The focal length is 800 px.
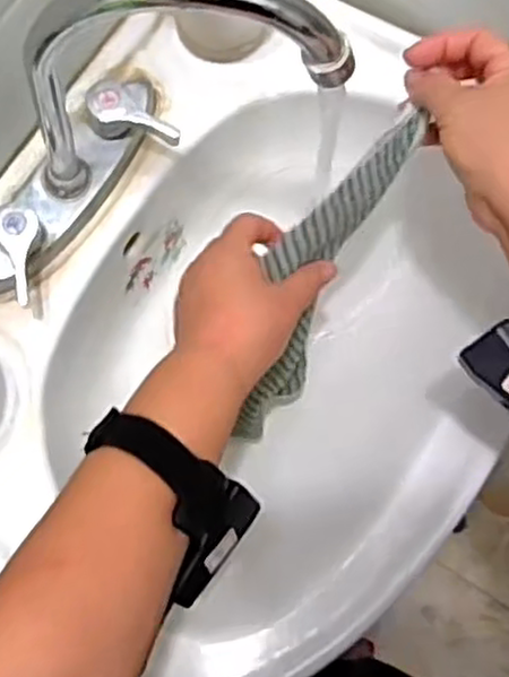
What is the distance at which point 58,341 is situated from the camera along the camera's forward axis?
539 millimetres

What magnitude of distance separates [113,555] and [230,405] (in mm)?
103

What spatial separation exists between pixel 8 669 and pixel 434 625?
42.89 inches

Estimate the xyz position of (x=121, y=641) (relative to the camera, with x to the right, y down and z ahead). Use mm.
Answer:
(-55, 125, 330)

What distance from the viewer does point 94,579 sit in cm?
32.6

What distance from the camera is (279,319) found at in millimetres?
448

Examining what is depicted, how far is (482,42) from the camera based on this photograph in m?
0.436

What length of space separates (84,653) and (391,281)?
0.403m

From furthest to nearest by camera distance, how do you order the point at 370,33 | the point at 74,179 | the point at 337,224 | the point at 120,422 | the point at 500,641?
the point at 500,641 → the point at 370,33 → the point at 74,179 → the point at 337,224 → the point at 120,422

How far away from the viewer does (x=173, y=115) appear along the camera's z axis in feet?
1.903

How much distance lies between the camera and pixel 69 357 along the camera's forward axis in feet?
1.827

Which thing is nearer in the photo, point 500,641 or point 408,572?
point 408,572

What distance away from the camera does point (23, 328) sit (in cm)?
53.2

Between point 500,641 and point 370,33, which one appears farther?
point 500,641

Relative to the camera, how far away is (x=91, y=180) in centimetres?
53.2

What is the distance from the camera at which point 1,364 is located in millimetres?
527

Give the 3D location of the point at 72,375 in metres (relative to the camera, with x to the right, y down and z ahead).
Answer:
(-0.131, 0.026, 0.566)

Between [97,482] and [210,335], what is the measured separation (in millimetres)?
101

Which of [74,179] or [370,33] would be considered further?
[370,33]

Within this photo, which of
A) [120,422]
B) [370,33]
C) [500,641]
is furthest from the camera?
[500,641]

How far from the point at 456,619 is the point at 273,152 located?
91.3 cm

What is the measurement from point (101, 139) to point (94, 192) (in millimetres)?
39

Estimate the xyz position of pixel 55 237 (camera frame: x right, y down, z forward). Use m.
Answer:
(-0.134, -0.068, 0.529)
